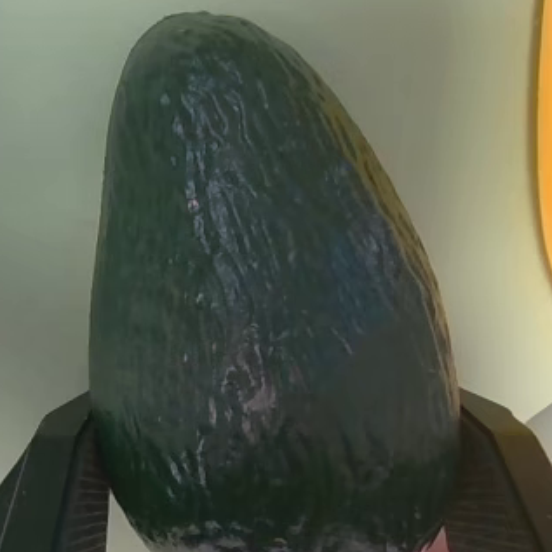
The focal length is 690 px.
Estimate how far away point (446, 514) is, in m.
0.103
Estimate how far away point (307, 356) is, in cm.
8.9
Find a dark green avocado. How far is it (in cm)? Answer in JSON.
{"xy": [274, 390], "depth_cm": 8.9}
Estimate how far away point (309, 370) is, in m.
0.089
